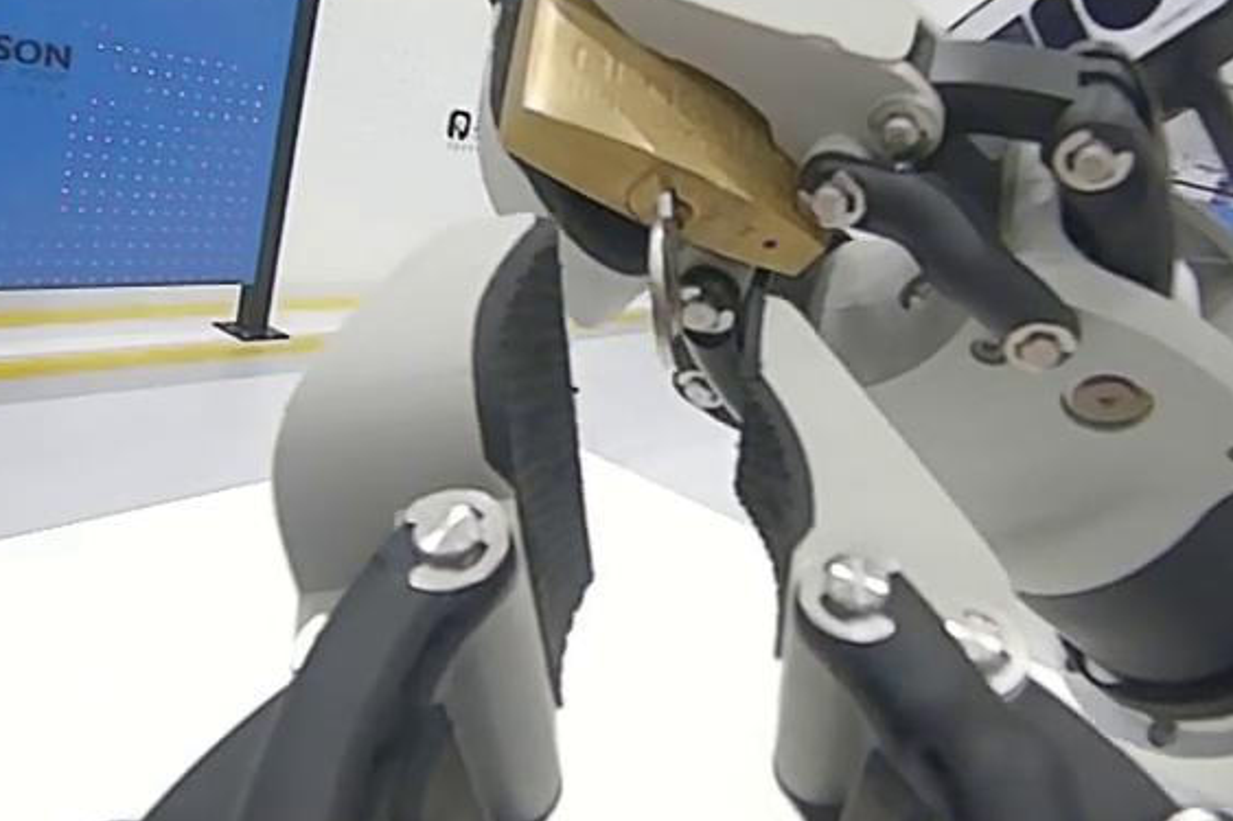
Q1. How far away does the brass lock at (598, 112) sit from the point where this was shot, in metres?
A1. Roughly 0.125 metres

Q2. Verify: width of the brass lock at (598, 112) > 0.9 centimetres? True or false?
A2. True

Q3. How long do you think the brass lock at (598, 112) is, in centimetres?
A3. Roughly 4.7 centimetres

